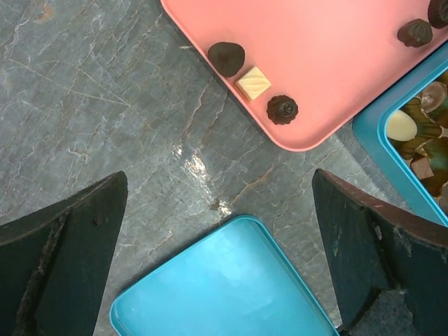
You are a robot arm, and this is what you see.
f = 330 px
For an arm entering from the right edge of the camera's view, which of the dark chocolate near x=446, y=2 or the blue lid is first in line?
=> The dark chocolate
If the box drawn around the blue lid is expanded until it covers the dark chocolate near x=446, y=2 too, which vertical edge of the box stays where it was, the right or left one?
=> Left
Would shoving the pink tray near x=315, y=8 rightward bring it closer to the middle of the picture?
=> No
